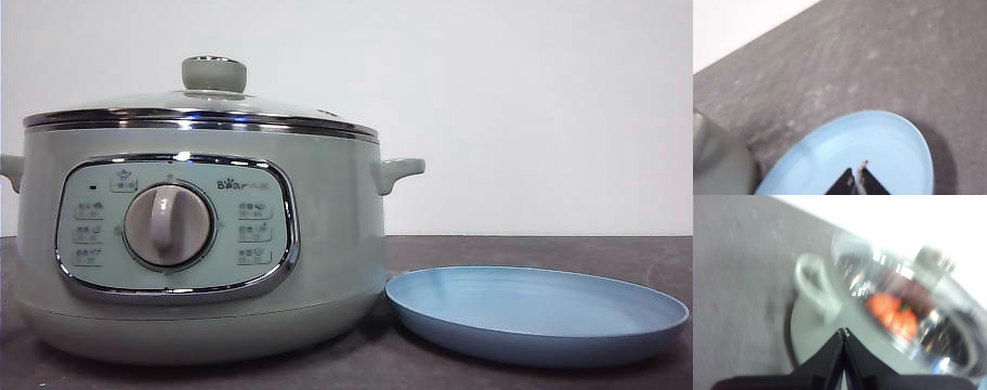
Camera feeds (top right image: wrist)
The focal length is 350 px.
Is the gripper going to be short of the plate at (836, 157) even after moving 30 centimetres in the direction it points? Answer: no
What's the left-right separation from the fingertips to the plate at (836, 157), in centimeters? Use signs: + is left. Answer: +2.1
